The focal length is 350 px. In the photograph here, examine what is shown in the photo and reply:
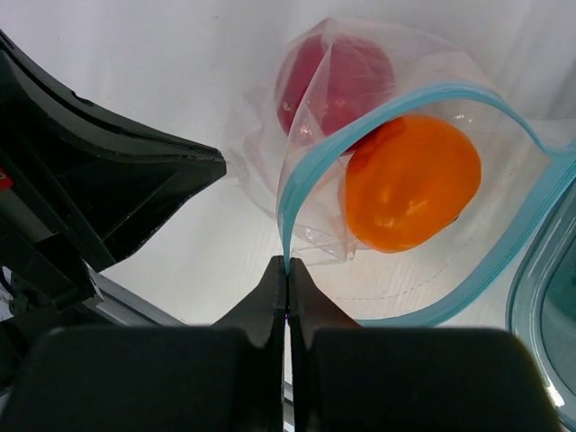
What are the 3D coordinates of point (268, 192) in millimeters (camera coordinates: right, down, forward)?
(-20, -24, 311)

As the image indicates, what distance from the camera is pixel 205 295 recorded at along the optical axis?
36.1 cm

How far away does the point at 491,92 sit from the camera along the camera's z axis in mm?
236

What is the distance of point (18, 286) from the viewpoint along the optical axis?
0.450 meters

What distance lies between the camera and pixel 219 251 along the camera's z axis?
0.345m

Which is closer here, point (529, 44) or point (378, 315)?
point (529, 44)

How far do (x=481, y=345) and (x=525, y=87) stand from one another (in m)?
0.266

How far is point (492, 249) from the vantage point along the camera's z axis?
259mm

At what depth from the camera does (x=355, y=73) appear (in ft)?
0.654

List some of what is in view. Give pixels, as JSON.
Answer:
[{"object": "light blue zipper strip", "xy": [450, 88]}]

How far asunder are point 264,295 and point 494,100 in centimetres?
22.2

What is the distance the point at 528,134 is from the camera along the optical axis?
23.9cm

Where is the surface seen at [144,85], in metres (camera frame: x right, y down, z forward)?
(-0.144, -0.132, 0.343)

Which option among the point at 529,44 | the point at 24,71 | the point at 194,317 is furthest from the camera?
the point at 194,317

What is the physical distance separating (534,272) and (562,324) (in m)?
0.110

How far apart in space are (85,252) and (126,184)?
0.112 ft

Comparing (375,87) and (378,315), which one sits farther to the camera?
(378,315)

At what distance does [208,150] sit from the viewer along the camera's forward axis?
19.5 centimetres
